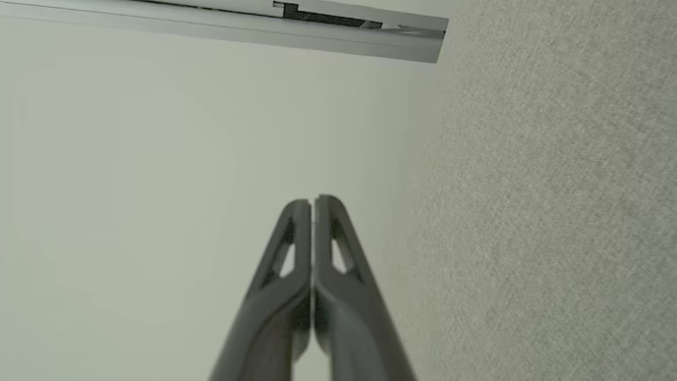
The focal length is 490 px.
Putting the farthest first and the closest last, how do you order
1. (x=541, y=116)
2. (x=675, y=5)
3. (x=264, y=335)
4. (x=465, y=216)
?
(x=465, y=216)
(x=541, y=116)
(x=675, y=5)
(x=264, y=335)

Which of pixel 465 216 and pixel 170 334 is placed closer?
pixel 465 216

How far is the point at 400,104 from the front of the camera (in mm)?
657

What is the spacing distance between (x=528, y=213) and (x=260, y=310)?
0.194 metres

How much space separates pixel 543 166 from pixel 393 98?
1.428 feet

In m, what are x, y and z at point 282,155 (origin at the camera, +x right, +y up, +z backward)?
(-0.081, 0.049, -0.675)

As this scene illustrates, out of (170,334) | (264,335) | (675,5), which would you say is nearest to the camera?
(264,335)

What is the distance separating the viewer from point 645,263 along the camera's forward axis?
0.175 meters

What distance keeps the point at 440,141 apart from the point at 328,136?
1.069ft

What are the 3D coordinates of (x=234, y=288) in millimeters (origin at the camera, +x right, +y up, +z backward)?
(-174, -160, -803)

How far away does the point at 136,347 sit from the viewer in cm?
84.4

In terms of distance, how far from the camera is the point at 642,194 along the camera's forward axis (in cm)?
17.6

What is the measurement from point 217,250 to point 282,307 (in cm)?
70.3

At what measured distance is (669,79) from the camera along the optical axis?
0.165 meters

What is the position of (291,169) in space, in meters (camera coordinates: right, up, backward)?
(-0.070, 0.030, -0.691)

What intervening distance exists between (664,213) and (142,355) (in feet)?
2.873

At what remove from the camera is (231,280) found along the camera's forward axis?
792 mm

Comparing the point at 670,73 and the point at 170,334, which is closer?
the point at 670,73

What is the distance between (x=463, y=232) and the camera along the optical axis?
1.009 feet

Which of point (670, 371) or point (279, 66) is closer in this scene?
point (670, 371)

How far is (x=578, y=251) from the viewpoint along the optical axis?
0.206 metres

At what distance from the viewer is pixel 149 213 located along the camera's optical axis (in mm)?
697

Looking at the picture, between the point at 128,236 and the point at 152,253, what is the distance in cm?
4.8
